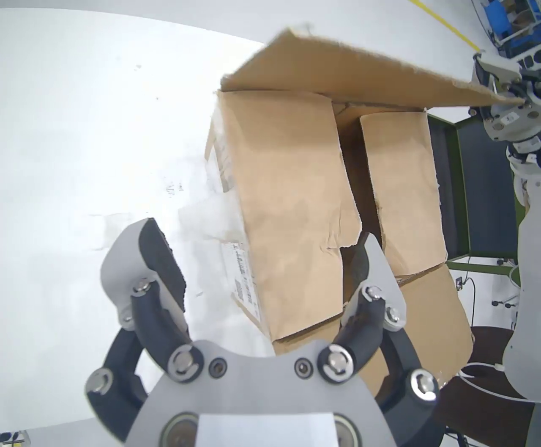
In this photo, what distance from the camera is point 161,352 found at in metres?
0.062

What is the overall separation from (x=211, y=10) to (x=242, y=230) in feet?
1.394

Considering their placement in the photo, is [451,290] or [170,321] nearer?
[170,321]

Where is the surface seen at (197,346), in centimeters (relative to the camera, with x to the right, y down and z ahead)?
(-2.0, 3.7, 6.1)

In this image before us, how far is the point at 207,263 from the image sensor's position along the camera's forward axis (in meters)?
0.318

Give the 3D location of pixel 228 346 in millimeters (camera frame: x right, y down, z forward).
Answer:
(-57, 198, 326)

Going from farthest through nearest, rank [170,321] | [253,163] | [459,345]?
[459,345]
[253,163]
[170,321]

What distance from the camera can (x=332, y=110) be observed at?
8.56 inches

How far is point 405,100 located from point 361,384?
0.322 metres

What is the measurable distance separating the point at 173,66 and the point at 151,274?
0.364 metres

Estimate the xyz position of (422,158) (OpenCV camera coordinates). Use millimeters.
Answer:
(237, -99, 289)

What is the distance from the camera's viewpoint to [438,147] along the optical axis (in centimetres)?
94.5

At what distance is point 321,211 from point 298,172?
0.046m

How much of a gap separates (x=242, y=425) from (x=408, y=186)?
1.097 ft

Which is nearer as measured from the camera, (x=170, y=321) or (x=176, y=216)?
(x=170, y=321)

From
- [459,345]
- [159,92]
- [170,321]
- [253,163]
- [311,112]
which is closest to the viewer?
[170,321]

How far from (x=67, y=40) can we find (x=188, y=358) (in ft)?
1.449

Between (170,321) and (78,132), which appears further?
(78,132)

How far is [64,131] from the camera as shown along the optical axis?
0.250 meters

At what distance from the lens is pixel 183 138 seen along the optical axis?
1.016ft

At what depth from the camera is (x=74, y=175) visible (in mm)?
255

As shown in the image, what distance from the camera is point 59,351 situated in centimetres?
23.8

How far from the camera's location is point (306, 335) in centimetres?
19.5
